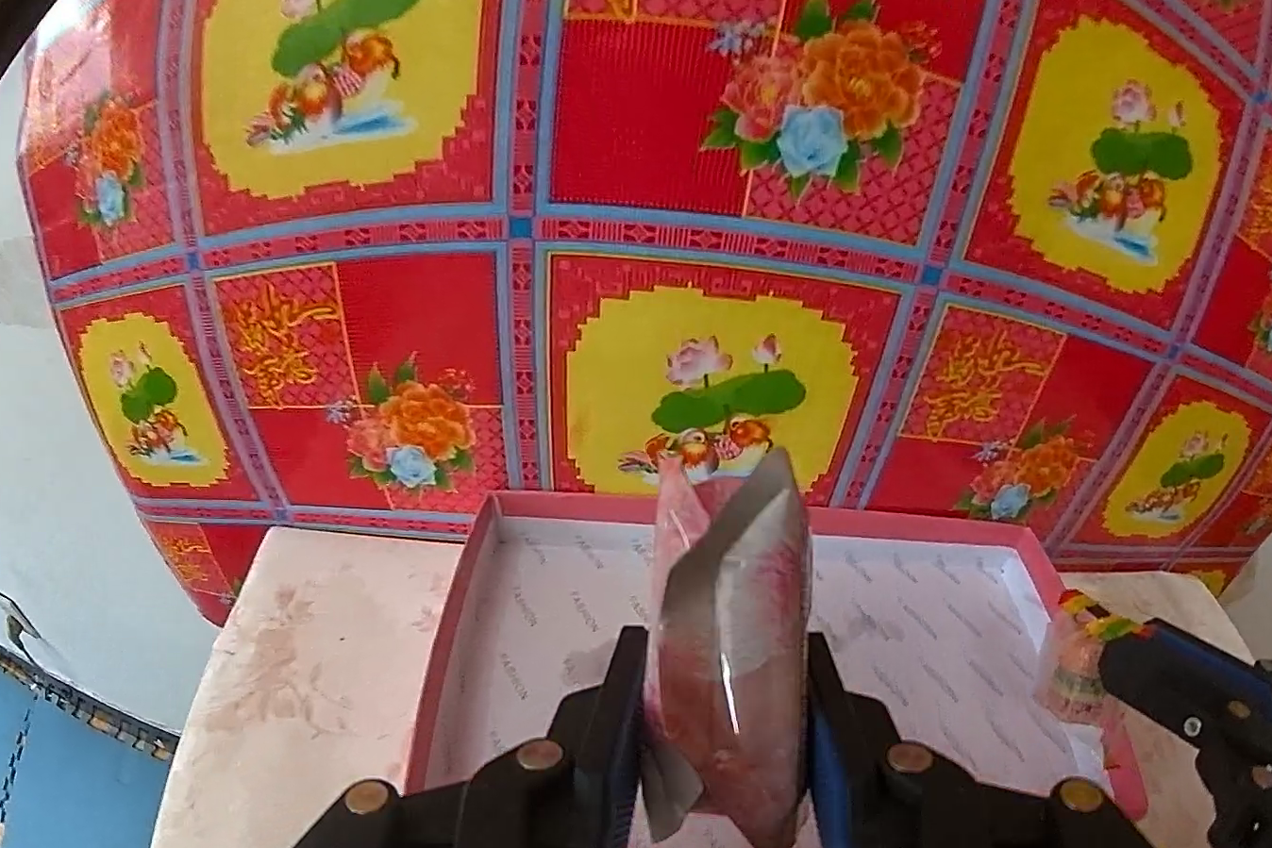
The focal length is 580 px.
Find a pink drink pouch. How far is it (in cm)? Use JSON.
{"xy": [732, 549], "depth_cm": 9.2}
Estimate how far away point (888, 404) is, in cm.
23.4
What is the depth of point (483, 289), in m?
0.185
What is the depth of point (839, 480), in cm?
26.2
